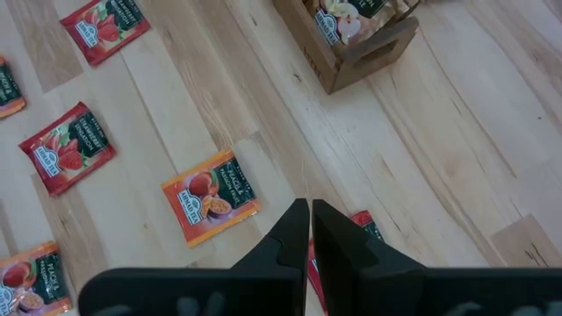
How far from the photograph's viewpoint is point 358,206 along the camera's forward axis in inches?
10.18

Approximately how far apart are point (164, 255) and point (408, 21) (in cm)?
28.4

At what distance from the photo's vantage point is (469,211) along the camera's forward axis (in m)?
0.253

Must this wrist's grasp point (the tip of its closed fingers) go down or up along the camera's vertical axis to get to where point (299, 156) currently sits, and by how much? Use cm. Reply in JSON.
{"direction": "up", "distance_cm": 2.2}

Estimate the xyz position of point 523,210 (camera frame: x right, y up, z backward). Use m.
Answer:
(0.215, -0.045, -0.251)

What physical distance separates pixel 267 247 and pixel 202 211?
0.682 ft

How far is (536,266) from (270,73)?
295 mm

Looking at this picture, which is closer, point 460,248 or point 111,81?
point 460,248

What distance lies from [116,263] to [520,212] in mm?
368

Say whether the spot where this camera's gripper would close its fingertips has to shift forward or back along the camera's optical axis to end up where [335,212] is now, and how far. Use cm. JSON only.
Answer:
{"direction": "back", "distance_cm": 1.7}

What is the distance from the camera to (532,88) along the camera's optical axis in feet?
0.879

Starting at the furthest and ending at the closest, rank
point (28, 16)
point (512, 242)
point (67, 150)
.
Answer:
point (28, 16) > point (67, 150) > point (512, 242)

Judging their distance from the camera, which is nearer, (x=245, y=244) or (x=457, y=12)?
(x=245, y=244)

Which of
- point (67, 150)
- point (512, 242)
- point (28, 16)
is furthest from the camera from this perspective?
point (28, 16)

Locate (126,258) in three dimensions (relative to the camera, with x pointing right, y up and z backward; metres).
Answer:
(-0.143, -0.091, -0.262)

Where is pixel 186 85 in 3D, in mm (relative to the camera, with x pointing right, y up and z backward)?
(-96, 75, -286)

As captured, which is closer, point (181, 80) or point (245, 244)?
point (245, 244)

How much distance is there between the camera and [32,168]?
0.920 ft

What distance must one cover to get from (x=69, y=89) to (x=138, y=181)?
125 millimetres

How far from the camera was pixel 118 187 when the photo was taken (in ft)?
0.895

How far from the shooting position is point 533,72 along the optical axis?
270 mm

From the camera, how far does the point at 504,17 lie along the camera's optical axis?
280 mm

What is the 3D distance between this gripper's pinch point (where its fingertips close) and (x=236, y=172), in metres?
0.166

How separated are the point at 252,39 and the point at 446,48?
19.3cm

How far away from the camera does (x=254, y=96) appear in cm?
28.1

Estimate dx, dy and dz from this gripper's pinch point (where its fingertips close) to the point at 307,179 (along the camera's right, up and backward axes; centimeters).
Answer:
(1.3, 0.0, -15.6)

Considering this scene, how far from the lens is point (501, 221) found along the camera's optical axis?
0.822 feet
